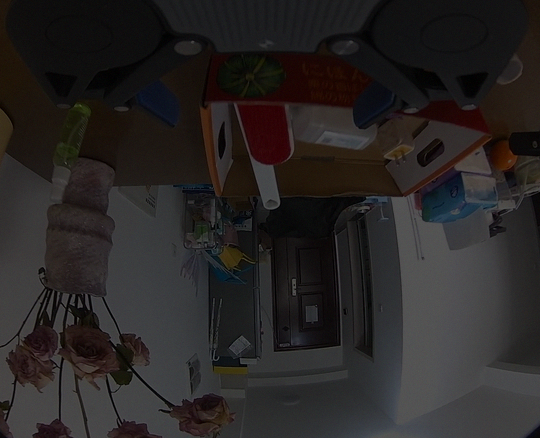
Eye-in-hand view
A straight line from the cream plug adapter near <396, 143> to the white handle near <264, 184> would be 7.2 in long.
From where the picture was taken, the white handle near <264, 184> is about 14.0 in away.
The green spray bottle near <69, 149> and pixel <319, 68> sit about 11.2 in from each other.
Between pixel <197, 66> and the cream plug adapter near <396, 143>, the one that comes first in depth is pixel <197, 66>.
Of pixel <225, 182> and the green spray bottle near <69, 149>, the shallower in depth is the green spray bottle near <69, 149>.
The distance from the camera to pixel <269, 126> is 10.3 in.
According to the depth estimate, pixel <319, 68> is 8.2 in from the camera.
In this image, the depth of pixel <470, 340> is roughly 86.9 in.
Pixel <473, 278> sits 93.9 in from the camera.
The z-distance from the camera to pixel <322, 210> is 67.3 in.
